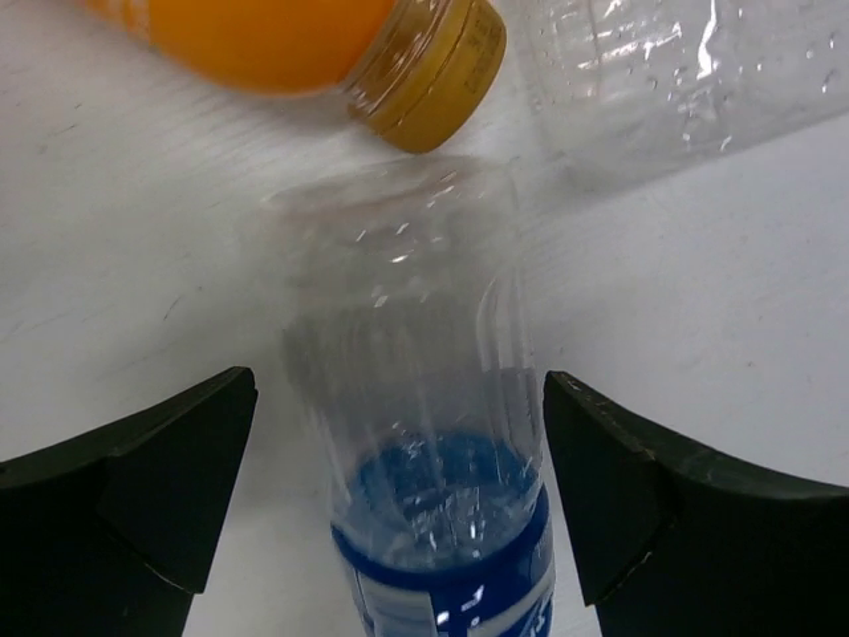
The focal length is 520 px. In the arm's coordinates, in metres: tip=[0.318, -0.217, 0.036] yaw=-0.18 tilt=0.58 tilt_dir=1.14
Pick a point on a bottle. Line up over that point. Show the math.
Bottle: at (414, 65)
Where the gripper would land: (387, 354)
Error right in the picture ≈ 0.004 m
Error up in the picture ≈ 0.080 m
Picture right, in the arm's axes = (cos(yaw), sin(yaw)) = (cos(-0.18), sin(-0.18)) = (0.984, -0.179)
Picture up, in the arm's axes = (-sin(yaw), cos(yaw)) = (0.179, 0.984)
Move = error right × picture right + error up × picture up = 0.004 × (0.984, -0.179) + 0.080 × (0.179, 0.984) = (0.018, 0.078) m
Goal = tip + move = (0.318, -0.217) + (0.018, 0.078) = (0.336, -0.139) m
Length of the move = √(0.018² + 0.078²) = 0.080 m
Already lined up (within 0.02 m)? 0.080 ≥ 0.02, so no
